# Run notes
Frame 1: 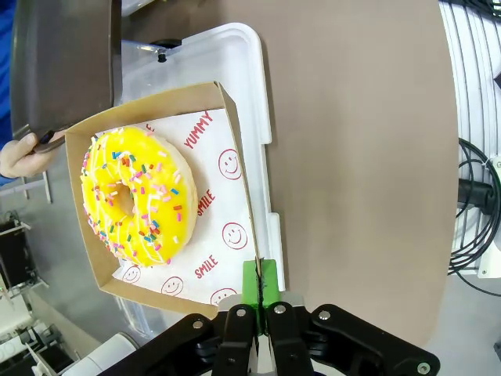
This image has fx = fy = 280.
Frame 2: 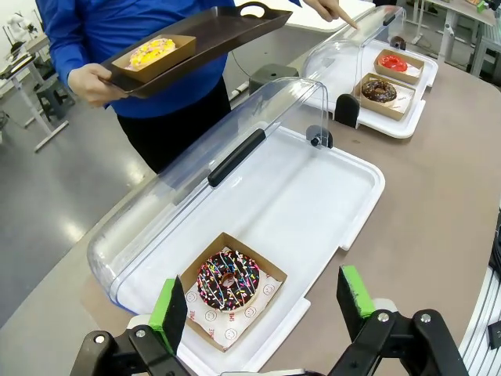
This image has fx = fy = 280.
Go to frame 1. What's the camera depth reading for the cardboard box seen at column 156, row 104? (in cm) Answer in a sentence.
The estimated depth of the cardboard box seen at column 156, row 104 from the camera is 15.3 cm.
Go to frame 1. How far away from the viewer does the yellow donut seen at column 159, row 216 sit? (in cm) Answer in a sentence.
Judging by eye, the yellow donut seen at column 159, row 216 is 15.2 cm from the camera.
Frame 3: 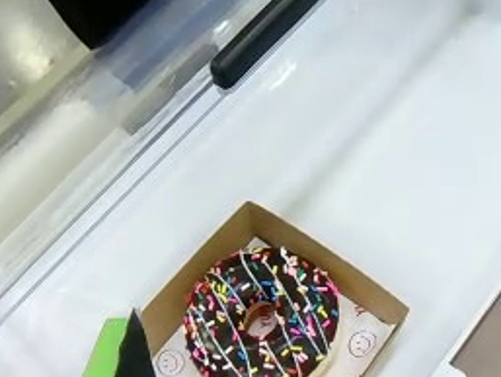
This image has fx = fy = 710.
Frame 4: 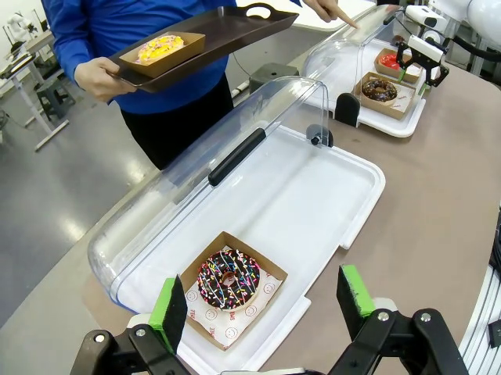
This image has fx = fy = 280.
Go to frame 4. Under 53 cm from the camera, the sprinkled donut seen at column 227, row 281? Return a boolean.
true
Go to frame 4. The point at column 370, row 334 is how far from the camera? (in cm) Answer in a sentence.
The point at column 370, row 334 has a depth from the camera of 8.0 cm.
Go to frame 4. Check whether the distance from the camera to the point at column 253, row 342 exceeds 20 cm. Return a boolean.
true
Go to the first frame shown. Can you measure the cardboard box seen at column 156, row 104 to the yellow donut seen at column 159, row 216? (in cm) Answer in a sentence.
Measured point to point, the cardboard box seen at column 156, row 104 and the yellow donut seen at column 159, row 216 are 6.4 cm apart.
